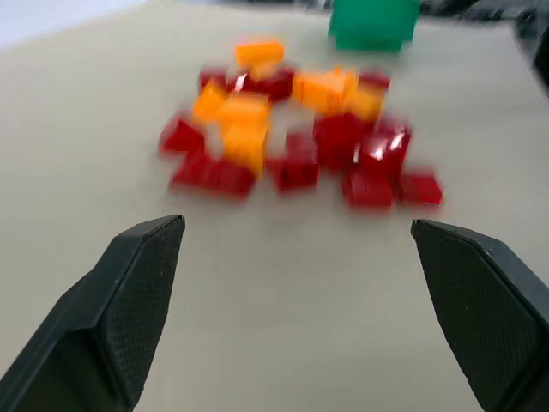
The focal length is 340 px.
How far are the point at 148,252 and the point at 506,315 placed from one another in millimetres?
73

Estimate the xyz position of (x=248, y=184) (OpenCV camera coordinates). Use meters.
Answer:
(-0.018, -0.015, 0.233)

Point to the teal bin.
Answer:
(373, 24)

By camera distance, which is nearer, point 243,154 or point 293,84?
point 243,154

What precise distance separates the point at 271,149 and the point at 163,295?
19.8cm

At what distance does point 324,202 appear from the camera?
0.238 metres

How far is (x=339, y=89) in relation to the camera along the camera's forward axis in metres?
0.288

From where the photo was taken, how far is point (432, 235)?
8.8 cm

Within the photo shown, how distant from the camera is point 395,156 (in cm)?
23.4

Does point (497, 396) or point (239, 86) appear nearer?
point (497, 396)

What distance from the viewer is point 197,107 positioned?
1.002 ft

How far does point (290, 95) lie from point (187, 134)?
122mm

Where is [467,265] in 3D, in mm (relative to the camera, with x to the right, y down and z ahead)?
(43, 13, 75)

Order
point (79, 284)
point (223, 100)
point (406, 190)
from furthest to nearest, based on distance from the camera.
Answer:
1. point (223, 100)
2. point (406, 190)
3. point (79, 284)

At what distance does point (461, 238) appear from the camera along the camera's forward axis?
7.8 cm

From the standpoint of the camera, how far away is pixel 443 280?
84mm

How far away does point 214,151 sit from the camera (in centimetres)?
26.4

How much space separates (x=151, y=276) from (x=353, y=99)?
261mm
